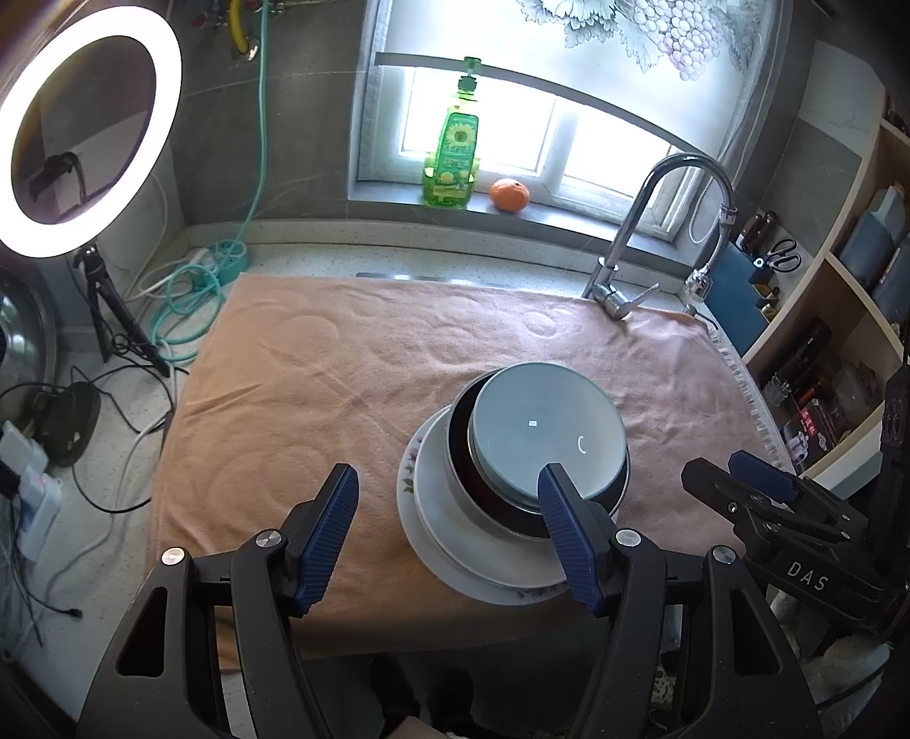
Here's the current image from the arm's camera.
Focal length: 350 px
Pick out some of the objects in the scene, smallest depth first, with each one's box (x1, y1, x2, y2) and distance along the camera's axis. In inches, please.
- dark bowl: [446, 370, 630, 539]; 7.9 in
- white plate: [414, 408, 565, 589]; 9.1 in
- light blue bowl: [469, 362, 627, 511]; 9.4 in
- white plate: [396, 409, 567, 605]; 9.8 in
- brown towel: [147, 275, 766, 655]; 13.9 in
- green dish soap bottle: [423, 57, 481, 209]; 20.6 in
- chrome faucet: [582, 153, 737, 321]; 21.0 in
- orange fruit: [489, 178, 530, 213]; 22.7 in

